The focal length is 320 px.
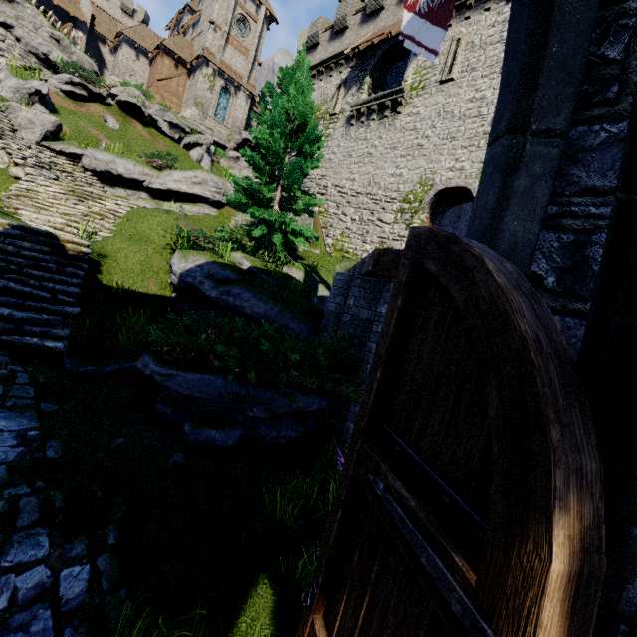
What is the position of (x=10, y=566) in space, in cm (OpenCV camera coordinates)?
(-251, 203, 260)

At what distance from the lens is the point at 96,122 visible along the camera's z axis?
20406 millimetres

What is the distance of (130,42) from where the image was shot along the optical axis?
33344 mm

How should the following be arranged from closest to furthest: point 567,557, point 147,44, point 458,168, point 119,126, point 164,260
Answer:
1. point 567,557
2. point 164,260
3. point 458,168
4. point 119,126
5. point 147,44

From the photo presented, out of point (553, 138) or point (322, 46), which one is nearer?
point (553, 138)

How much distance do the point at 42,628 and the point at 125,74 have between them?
45.9 m

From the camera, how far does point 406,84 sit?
18656 mm

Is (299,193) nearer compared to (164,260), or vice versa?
(164,260)

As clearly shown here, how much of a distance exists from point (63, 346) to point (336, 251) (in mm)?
15387

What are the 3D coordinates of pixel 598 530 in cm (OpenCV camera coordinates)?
(79, 60, 90)

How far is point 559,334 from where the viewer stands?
1.15 meters

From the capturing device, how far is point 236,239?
11820 mm

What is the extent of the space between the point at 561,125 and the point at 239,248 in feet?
36.3

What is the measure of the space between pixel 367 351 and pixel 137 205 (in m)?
12.6

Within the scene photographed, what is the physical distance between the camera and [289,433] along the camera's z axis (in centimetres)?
569

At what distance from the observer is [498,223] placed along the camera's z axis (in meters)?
2.09

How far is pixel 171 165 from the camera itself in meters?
16.5

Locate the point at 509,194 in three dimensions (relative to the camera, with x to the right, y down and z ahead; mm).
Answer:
(1234, -802, 2062)

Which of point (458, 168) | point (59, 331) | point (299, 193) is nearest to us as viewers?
point (59, 331)

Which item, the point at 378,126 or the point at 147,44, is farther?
the point at 147,44

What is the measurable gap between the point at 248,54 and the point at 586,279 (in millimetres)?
45997

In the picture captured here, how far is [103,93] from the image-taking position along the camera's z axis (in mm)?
21625

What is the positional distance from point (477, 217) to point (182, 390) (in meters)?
5.08
